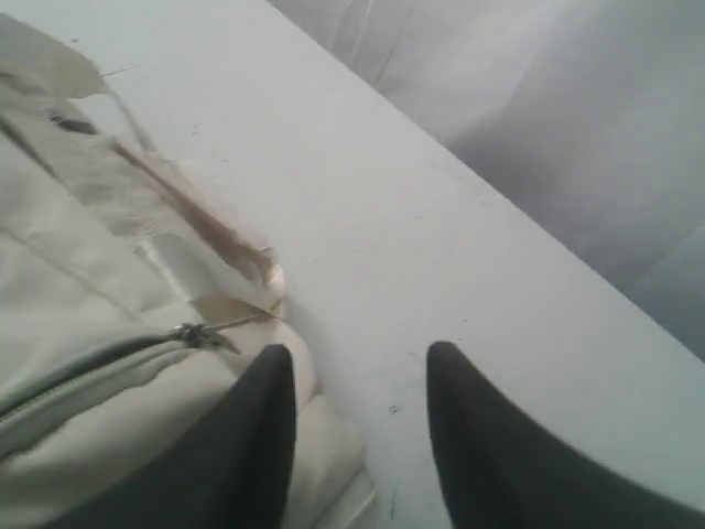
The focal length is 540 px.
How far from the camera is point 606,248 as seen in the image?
627mm

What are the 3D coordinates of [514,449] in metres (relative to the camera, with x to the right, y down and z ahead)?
(0.023, 0.029, 0.076)

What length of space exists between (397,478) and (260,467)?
33.1 centimetres

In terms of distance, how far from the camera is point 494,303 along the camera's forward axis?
52.6cm

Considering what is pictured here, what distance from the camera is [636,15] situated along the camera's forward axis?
50.3 cm

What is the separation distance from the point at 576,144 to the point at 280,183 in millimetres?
323

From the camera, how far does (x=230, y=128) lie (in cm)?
55.7

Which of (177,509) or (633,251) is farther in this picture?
(633,251)

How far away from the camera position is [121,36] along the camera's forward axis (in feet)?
1.919

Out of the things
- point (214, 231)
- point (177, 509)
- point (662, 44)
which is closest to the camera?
point (177, 509)

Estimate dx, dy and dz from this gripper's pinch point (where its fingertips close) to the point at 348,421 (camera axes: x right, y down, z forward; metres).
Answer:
(-0.003, 0.099, 0.281)

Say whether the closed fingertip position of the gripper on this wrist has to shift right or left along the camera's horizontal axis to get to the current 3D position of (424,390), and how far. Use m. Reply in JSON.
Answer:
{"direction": "right", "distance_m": 0.058}

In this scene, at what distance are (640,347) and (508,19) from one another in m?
0.367

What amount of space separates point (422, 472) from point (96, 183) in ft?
0.970

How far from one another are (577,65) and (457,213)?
189 millimetres

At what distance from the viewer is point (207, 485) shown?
0.069 meters

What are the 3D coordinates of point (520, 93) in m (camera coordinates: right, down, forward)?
(0.187, -0.164, 0.602)

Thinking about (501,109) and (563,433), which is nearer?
(563,433)

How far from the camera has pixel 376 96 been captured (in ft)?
2.251

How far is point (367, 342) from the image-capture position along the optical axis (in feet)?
1.476

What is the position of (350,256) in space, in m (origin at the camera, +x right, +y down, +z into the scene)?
(0.000, 0.013, 0.503)

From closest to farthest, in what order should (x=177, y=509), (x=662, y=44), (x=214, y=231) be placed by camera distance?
(x=177, y=509)
(x=214, y=231)
(x=662, y=44)

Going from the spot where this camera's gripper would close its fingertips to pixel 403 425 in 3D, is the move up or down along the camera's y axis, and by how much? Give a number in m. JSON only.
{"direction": "down", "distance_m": 0.106}

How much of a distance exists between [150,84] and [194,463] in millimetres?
548

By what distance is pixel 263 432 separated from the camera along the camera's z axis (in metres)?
0.089

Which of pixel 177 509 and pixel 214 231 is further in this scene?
pixel 214 231

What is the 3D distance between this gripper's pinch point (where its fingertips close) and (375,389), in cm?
31.6
